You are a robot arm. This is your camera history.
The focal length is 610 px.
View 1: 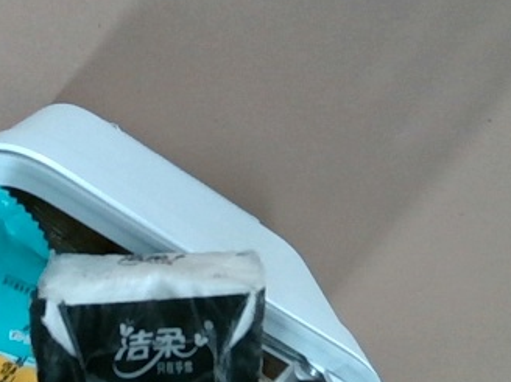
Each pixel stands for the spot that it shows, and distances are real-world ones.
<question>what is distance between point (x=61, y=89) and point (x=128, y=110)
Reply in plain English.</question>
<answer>A string stretched from point (x=61, y=89) to point (x=128, y=110) would measure 3.0 centimeters.</answer>
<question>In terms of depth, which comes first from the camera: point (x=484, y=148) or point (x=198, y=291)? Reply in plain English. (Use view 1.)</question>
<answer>Weighing point (x=484, y=148) against point (x=198, y=291) for camera distance, the nearer is point (x=198, y=291).</answer>
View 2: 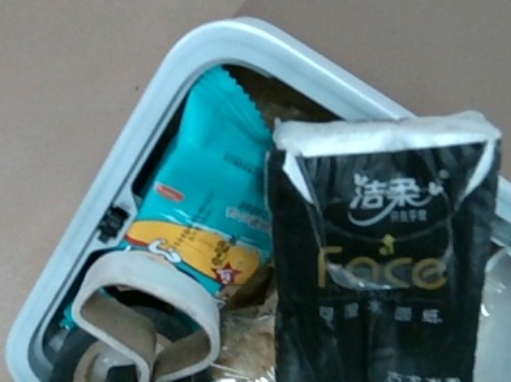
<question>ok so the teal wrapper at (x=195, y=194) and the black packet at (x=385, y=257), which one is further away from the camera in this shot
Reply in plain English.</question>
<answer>From the camera's viewpoint, the farther of the teal wrapper at (x=195, y=194) and the black packet at (x=385, y=257) is the teal wrapper.</answer>
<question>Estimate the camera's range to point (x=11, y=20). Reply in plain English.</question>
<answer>From the viewpoint of this photo, point (x=11, y=20) is 27.5 centimeters away.</answer>
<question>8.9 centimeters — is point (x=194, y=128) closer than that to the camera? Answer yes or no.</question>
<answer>No.</answer>
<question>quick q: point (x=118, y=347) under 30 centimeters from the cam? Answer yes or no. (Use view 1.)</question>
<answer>Yes.</answer>
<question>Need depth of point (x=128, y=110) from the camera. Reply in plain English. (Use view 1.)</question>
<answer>Point (x=128, y=110) appears at a camera distance of 25.7 centimeters.</answer>
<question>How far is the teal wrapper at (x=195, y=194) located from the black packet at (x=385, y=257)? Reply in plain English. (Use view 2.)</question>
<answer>Going straight from the teal wrapper at (x=195, y=194) to the black packet at (x=385, y=257) covers 5.6 centimeters.</answer>
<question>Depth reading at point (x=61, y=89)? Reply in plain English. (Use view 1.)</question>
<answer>Point (x=61, y=89) appears at a camera distance of 25.0 centimeters.</answer>
